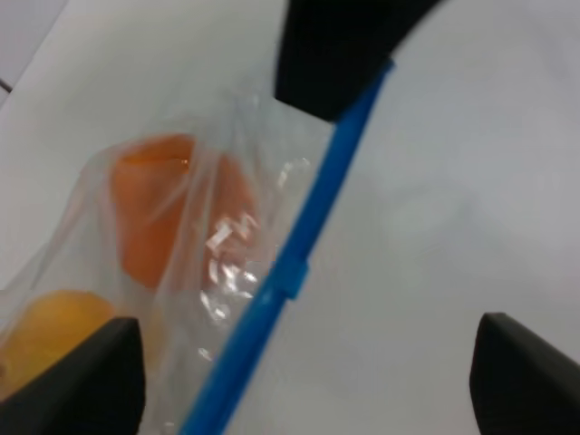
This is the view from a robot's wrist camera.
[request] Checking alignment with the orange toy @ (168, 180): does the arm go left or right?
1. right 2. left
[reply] 2
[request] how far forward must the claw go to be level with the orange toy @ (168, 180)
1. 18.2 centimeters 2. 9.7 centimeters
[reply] 1
